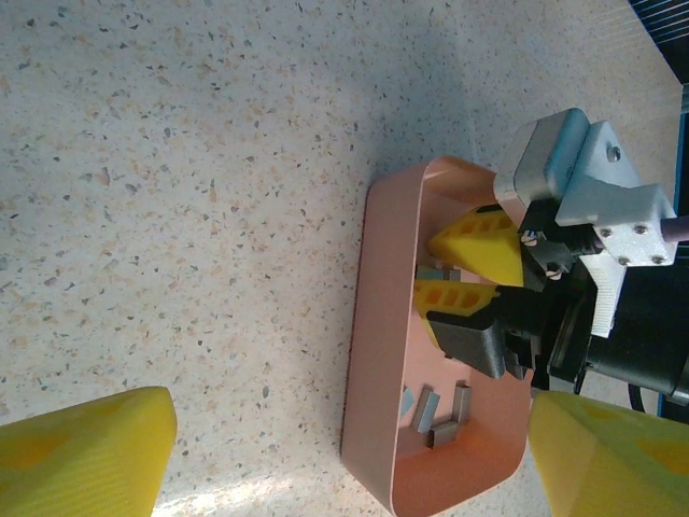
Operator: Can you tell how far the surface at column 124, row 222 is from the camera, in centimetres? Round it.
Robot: 15 centimetres
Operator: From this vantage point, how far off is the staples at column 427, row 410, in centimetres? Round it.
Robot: 26 centimetres
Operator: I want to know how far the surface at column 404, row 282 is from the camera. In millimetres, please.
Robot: 195 millimetres
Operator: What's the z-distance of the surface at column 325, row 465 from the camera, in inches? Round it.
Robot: 9 inches
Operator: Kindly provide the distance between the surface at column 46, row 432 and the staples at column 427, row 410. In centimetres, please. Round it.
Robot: 23 centimetres
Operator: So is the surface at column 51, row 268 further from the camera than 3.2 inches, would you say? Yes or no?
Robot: Yes
